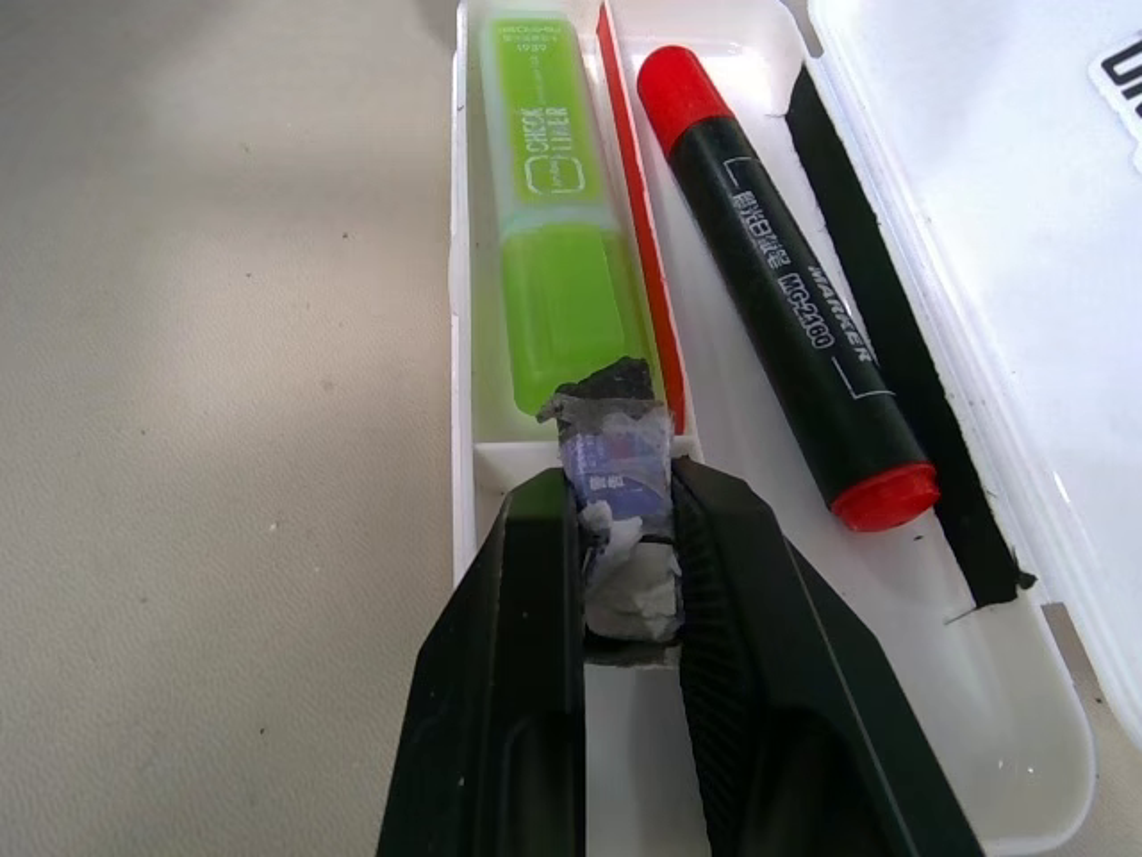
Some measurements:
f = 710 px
Q: is the red marker @ [875, 474] thinner than 0.03 m across
A: Yes
Q: Let me check the distance from the lid @ [989, 116] to the red marker @ [875, 474]. Give it in m. No need to be exact. Digits only.
A: 0.07
